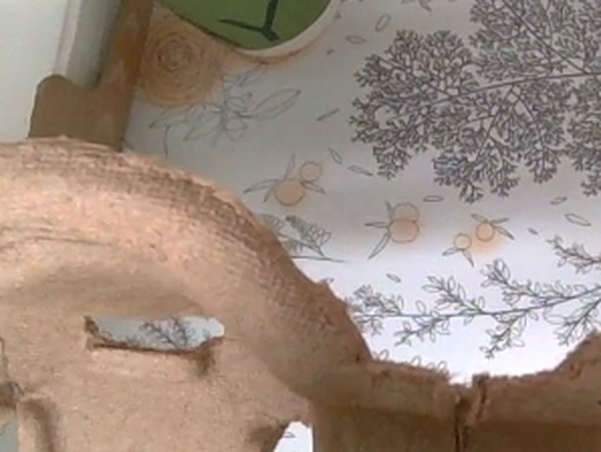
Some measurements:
Q: How far does the camera sit from pixel [23, 136]?
A: 30.1 centimetres
Q: How far does the camera sit from pixel [519, 120]?
A: 28.4 centimetres
Q: How far does the camera sit from pixel [511, 269]?
A: 27.4 centimetres
Q: How far does the camera sit from pixel [21, 245]?
A: 8.2 centimetres
Q: How far does the camera sit from pixel [287, 103]?
A: 31.8 centimetres
Q: How far does the camera sit from pixel [362, 154]?
A: 30.3 centimetres
Q: From where this photo was taken, how far away is pixel [57, 134]?
A: 29.8 centimetres
Q: Compute the norm of the vector from pixel [362, 154] to pixel [519, 120].
A: 6.1 centimetres
